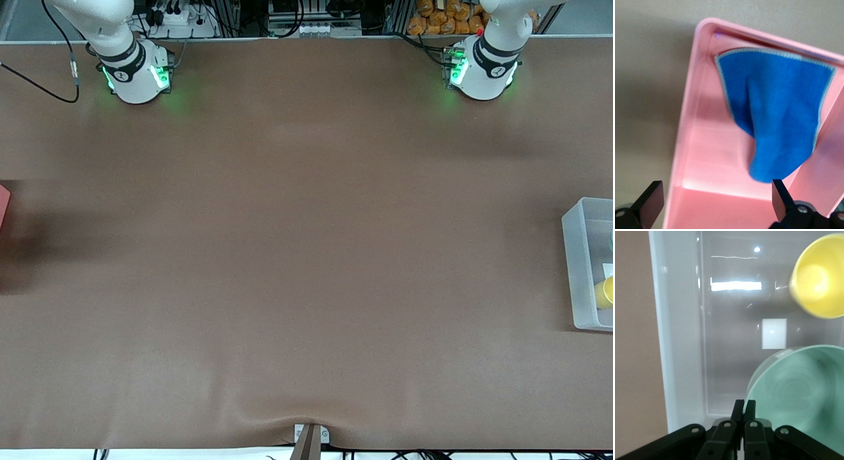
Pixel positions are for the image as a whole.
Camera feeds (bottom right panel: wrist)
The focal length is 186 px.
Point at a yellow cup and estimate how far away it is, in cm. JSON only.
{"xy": [832, 276], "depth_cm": 24.4}
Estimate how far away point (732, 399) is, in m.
0.306
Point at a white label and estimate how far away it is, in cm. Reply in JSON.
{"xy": [774, 333], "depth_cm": 27.9}
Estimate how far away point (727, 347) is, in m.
0.284
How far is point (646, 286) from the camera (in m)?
0.262
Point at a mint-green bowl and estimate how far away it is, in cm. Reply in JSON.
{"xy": [822, 398], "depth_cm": 19.7}
